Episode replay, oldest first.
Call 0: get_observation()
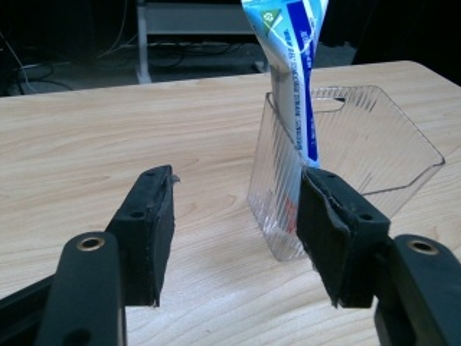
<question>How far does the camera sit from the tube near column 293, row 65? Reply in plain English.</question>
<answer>Roughly 7.9in from the viewpoint.</answer>
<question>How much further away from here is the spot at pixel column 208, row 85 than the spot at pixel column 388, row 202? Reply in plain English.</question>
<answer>The spot at pixel column 208, row 85 is 8.8in farther back.</answer>
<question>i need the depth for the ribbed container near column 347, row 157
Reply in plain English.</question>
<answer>It's about 12.3in away.</answer>
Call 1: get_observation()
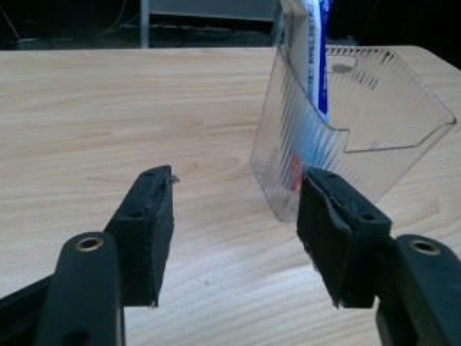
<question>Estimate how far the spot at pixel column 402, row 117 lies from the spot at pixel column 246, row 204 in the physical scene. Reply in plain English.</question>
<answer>Roughly 5.7in.</answer>
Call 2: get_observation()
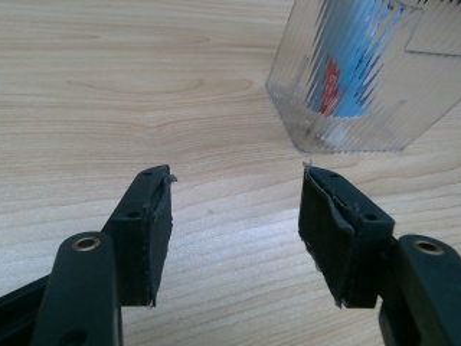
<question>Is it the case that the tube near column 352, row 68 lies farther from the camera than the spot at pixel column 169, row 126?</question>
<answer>Nope</answer>
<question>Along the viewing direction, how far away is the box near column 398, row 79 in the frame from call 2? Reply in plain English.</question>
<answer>It's 7.2in away.</answer>
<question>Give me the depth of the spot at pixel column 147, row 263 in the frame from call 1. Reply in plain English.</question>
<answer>It's about 2.9in away.</answer>
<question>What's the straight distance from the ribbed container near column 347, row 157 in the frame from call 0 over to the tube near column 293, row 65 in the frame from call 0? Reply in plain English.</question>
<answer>About 5.6in.</answer>
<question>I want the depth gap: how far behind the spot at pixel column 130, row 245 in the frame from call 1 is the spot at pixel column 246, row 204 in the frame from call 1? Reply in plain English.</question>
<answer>Around 8.1in deeper.</answer>
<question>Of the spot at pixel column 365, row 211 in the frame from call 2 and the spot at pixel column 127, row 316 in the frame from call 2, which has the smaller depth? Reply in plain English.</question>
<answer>The spot at pixel column 365, row 211 in the frame from call 2 is closer to the camera.</answer>
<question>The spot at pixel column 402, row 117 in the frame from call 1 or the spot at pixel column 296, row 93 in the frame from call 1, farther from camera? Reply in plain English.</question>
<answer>The spot at pixel column 402, row 117 in the frame from call 1, by depth.</answer>
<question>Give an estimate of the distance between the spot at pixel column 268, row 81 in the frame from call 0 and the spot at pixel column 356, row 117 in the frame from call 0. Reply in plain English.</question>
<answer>I'd say 9.4in.</answer>
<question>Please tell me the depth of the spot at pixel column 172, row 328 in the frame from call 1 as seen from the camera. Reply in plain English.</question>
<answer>That's 7.7in.</answer>
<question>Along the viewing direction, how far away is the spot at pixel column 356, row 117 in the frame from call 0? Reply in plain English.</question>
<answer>I'd estimate 11.4in.</answer>
